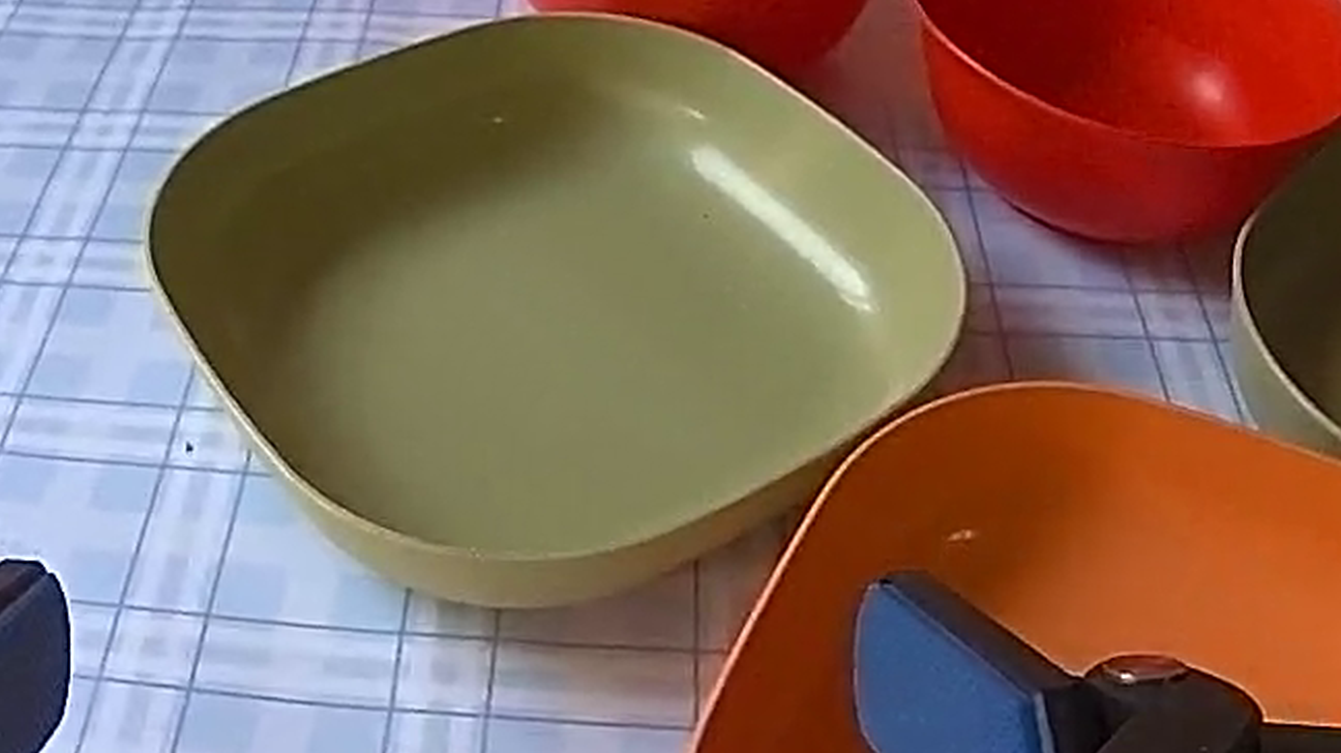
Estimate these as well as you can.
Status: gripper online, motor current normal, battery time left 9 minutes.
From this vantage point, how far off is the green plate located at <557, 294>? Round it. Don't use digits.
thirty-three centimetres
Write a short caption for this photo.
Colourful dishes on a plaid tablecloth
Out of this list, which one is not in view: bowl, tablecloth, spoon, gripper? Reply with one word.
Spoon
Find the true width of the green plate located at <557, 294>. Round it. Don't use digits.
fourteen centimetres
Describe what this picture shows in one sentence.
Green, orange and red dishes sit on a blue and white plaid tablecloth, with parts of a dark gripper with blue pads showing along the bottom edge.
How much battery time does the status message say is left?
9 minutes
